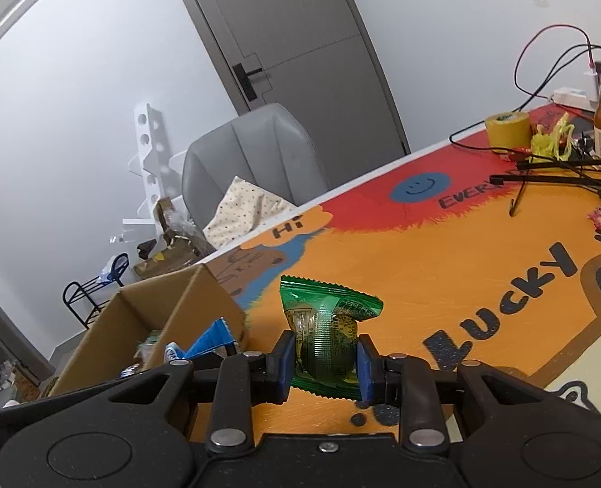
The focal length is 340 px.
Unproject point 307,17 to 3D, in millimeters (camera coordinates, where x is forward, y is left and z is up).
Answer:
(1665, -11, 1321)

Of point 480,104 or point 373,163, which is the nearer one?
point 480,104

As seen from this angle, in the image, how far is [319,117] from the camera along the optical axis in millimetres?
1947

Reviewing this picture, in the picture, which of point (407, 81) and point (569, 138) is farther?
point (407, 81)

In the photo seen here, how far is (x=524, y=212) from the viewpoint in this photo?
335mm

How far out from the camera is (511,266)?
283mm

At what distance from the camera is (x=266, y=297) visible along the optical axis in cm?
42.8

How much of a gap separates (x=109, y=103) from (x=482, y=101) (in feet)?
6.410

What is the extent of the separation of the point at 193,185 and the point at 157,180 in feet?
2.830

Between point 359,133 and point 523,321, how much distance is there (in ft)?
6.431

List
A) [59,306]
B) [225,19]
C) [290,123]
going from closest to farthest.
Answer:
[290,123] → [225,19] → [59,306]

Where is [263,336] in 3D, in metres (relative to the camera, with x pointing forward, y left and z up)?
(0.365, 0.042, -0.102)

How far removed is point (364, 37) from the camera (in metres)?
1.752

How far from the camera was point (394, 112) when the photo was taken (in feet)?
6.448

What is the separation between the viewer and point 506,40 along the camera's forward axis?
0.754m

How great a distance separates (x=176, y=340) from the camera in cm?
26.0

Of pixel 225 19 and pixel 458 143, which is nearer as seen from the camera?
pixel 458 143

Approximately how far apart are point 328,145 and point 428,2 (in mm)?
1124

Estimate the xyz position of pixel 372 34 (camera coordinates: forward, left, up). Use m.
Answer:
(1.684, -0.393, 1.235)

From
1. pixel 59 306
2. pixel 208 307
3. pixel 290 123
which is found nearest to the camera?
pixel 208 307

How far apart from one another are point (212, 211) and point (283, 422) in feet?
3.147

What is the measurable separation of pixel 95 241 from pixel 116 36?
132.9 cm

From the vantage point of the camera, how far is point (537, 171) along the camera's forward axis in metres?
0.383
